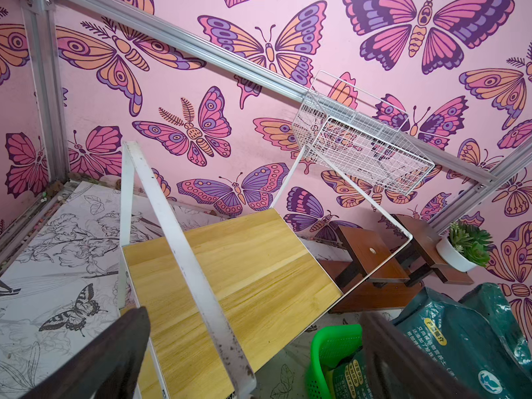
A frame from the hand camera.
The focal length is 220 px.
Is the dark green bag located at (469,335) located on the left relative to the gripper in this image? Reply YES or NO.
NO.

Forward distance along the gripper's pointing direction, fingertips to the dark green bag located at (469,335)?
Roughly 10.4 centimeters.

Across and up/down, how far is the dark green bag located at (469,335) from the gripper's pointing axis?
Right: 25.5 centimeters and down: 17.0 centimeters.

